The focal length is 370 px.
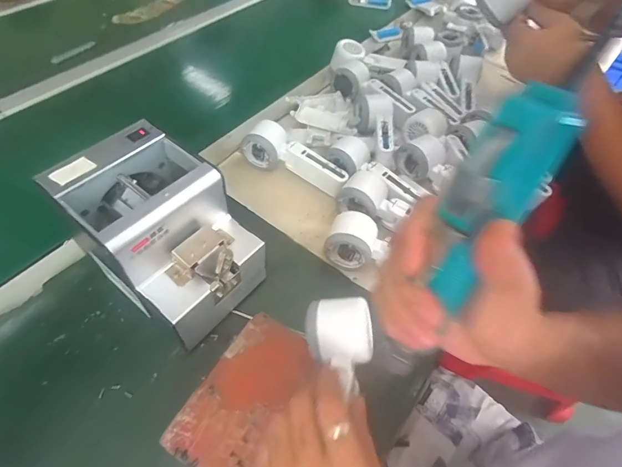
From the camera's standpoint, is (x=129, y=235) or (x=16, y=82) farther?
(x=16, y=82)

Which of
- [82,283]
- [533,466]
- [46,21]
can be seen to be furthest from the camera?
[46,21]

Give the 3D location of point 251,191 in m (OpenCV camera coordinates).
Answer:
(-0.086, -0.061, 0.540)

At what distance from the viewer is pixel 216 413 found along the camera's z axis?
328 mm

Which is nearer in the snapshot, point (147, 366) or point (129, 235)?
point (129, 235)

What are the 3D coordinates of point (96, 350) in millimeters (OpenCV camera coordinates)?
(-229, 125, 393)

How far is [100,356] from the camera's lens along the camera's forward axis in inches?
15.35

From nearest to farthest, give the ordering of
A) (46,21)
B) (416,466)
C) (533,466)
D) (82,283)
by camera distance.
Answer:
1. (533,466)
2. (82,283)
3. (416,466)
4. (46,21)

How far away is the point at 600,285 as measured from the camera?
55.9cm

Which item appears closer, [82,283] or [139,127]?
[139,127]

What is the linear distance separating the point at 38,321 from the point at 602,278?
0.759 meters

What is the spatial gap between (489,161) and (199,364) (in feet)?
1.142

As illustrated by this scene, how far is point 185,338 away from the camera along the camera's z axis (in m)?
0.393

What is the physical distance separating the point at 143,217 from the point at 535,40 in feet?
1.883

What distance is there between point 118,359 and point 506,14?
0.673 meters

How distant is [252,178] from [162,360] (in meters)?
0.282

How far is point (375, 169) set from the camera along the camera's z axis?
519 millimetres

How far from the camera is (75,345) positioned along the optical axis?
39.4 cm

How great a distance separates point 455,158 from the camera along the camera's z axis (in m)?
0.548

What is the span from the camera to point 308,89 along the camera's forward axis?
0.719 metres

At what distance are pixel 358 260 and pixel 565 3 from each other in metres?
0.515

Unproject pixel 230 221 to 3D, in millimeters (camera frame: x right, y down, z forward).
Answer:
(-89, -13, 406)

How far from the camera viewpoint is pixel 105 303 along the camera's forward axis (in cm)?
42.3
